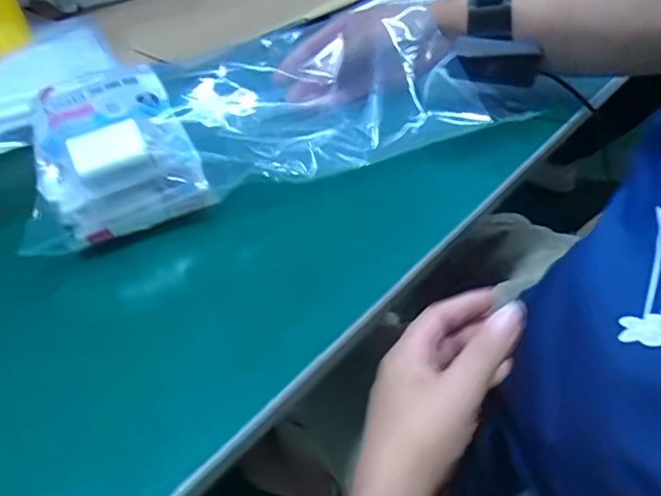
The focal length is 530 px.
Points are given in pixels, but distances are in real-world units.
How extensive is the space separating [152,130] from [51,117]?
0.266 feet

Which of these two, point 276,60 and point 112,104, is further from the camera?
point 276,60

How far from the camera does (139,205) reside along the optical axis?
1.188ft

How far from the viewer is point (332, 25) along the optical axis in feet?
1.588

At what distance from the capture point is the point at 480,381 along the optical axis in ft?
0.839

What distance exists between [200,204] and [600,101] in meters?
0.384

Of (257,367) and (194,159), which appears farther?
(257,367)

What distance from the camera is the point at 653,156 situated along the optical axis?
27.1 cm

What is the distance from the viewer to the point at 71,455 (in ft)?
1.425

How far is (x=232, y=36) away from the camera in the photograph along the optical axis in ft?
2.283

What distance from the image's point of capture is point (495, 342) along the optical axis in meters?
0.271

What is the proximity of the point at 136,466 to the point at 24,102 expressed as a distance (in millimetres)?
340

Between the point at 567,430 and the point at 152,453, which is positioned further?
the point at 152,453

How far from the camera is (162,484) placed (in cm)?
46.6

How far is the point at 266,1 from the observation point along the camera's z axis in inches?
29.02

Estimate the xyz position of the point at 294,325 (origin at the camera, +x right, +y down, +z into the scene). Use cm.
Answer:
(-3.2, 6.9, 47.3)

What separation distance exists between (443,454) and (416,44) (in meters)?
0.331

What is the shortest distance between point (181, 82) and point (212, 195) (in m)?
0.179

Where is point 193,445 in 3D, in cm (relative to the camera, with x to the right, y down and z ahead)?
(-12.2, 17.6, 47.1)

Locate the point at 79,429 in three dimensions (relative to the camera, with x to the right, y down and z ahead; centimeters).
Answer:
(-20.4, 14.8, 43.1)

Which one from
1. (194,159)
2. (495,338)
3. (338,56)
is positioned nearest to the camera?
(495,338)

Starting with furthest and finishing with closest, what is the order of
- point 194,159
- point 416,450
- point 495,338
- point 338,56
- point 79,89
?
point 338,56, point 79,89, point 194,159, point 495,338, point 416,450

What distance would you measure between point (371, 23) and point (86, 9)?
1.684 feet
